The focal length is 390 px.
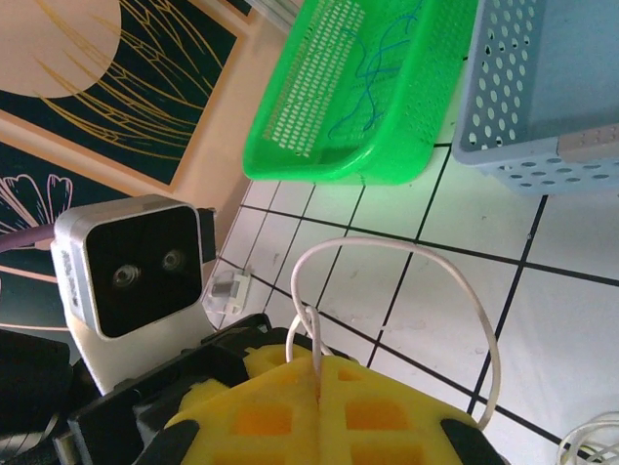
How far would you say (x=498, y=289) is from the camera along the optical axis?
28.4 cm

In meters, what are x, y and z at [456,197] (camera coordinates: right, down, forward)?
(0.131, -0.031, 0.343)

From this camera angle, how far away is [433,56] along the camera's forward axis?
1.052ft

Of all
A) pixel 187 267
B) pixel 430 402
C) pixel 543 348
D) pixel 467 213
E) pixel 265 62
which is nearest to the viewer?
pixel 430 402

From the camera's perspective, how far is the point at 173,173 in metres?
0.698

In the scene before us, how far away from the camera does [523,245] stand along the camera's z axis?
28.1 cm

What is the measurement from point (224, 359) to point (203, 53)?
2.242ft

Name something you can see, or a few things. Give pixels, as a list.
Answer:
- white cable (387, 241)

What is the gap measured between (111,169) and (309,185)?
0.351 m

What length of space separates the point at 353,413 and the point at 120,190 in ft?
2.230

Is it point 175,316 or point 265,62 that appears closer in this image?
point 175,316

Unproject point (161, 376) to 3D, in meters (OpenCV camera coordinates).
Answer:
(-0.053, 0.052, 0.137)

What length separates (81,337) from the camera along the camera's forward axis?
144mm

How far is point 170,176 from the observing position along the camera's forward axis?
0.696 metres

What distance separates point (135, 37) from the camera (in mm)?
634

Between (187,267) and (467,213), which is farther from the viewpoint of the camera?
(467,213)

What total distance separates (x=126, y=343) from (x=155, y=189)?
586 mm

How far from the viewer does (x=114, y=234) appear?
4.95 inches
